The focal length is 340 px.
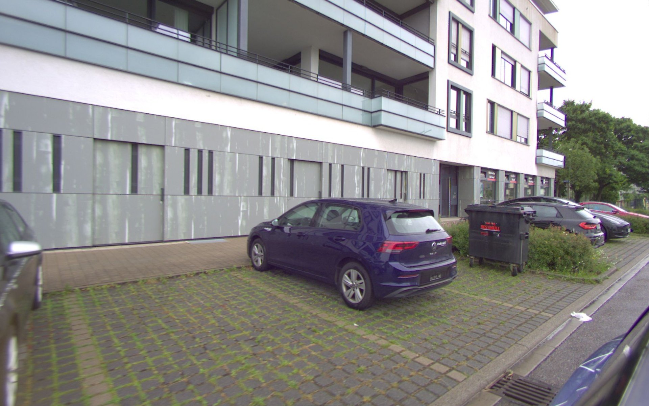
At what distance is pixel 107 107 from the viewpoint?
795cm

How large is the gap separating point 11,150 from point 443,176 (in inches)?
735

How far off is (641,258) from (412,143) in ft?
29.6

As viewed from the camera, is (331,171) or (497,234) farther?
(331,171)

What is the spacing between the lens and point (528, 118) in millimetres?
25627

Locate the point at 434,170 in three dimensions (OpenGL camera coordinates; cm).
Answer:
(585, 141, -1714)

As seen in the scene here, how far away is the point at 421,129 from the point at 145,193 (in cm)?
1182

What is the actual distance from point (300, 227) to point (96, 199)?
18.1 feet

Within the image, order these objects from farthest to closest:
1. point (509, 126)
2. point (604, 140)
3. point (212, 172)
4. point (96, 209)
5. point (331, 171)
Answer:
1. point (604, 140)
2. point (509, 126)
3. point (331, 171)
4. point (212, 172)
5. point (96, 209)

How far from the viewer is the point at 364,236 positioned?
4.51m

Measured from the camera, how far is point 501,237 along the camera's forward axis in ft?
22.7

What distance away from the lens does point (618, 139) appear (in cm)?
4402

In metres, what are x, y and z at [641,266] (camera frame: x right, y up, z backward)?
(7.62, -1.53, -7.95)

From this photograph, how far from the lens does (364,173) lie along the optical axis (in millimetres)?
13714

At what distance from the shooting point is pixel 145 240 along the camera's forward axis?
868cm

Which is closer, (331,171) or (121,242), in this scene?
(121,242)

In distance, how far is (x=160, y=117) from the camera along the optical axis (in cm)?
870

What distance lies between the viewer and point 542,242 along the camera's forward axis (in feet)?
23.7

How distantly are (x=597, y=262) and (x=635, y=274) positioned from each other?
0.82 meters

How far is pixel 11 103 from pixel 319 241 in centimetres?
701

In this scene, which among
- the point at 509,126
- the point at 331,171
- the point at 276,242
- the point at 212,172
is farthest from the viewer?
the point at 509,126

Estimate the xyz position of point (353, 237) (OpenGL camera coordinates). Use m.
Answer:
(0.46, -0.51, -4.70)

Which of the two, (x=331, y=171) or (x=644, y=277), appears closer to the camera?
(x=644, y=277)
